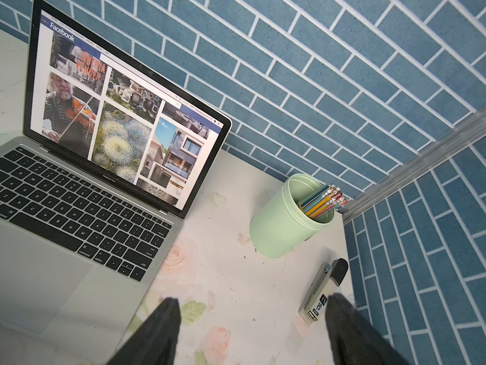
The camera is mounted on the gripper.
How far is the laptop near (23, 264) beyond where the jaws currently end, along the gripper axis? 14.4 cm.
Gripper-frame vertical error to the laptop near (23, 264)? Down by 13.2 cm.
